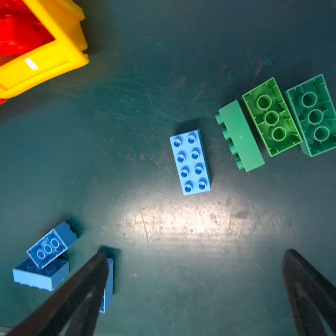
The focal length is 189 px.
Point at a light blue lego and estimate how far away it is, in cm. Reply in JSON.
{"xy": [190, 163], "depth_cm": 20.5}
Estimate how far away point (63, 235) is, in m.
0.255
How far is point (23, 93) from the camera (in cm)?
24.9
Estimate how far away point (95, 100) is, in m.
0.232
